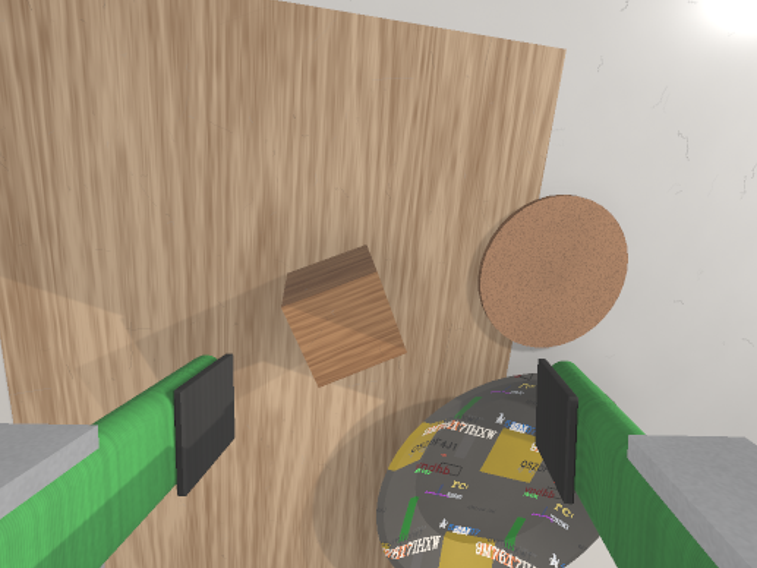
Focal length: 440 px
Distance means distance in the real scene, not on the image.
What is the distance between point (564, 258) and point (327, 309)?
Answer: 5.7in
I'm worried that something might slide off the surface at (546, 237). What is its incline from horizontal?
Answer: 0 deg
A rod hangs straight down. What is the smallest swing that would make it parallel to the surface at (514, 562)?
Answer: 54 deg
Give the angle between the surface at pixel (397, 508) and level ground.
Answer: 36 deg
